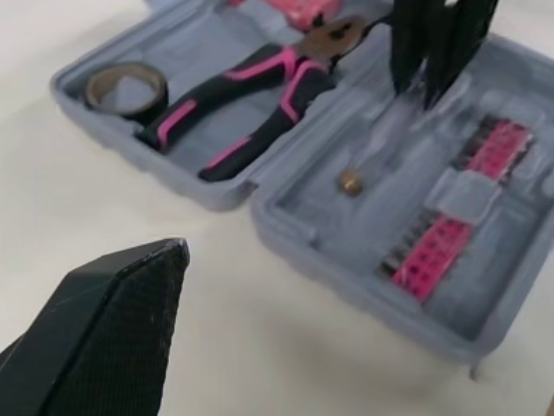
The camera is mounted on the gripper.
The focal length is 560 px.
> What distance separates point 340,338 from the camera in cm? Number only.
22.2
> Give me the direct distance from point 374,283 to point 83,304. Answer in cm. Number only.
16.4
> Looking at this photo, what's the depth of point 99,55 in cm? Number only.
30.9
> Point 340,338 is how far from point 135,27 in cm? Number only.
21.1
> Where along the depth axis is point 135,27, counting from the camera in cm? Number only.
32.0
> Could you check which is nearer to the camera, point 83,304 or point 490,301?
point 83,304
